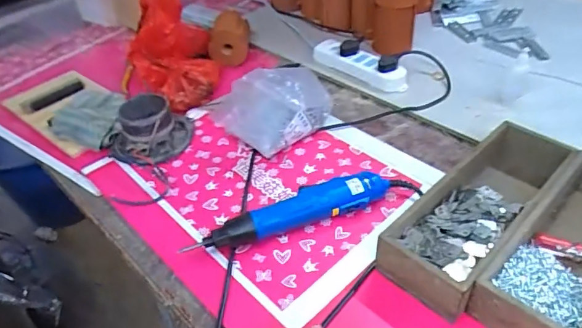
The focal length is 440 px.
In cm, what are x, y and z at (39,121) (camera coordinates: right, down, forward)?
(-43.9, -7.4, 76.3)

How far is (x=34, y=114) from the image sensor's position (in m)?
0.776

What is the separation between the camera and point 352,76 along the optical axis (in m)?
0.820

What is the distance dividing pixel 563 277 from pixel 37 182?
60.67 inches

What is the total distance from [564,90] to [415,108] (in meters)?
0.275

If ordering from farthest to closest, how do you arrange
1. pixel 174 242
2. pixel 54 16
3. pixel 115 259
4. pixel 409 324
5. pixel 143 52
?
pixel 115 259 > pixel 54 16 > pixel 143 52 > pixel 174 242 > pixel 409 324

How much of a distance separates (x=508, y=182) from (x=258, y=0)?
794 millimetres

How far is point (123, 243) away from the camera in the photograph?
573 millimetres

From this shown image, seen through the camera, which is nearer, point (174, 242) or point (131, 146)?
point (174, 242)

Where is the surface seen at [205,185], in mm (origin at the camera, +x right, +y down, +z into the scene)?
(-124, 31, 635)

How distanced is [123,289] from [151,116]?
91.8 centimetres

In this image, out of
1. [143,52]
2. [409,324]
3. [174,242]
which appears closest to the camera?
[409,324]

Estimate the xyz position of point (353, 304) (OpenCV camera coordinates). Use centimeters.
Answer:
(6.8, 15.4, 47.6)

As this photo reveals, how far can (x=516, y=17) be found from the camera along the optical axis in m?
1.018

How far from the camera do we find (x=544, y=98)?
0.765 m

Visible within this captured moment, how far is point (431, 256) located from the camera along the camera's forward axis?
46.9 centimetres

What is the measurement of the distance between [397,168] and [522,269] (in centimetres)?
23.2

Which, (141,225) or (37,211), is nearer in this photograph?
(141,225)

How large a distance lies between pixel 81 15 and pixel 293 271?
951mm

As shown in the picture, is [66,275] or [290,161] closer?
[290,161]

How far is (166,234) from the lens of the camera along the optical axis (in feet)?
1.871

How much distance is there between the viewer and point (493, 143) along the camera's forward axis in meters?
0.603

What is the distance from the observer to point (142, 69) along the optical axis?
726 millimetres
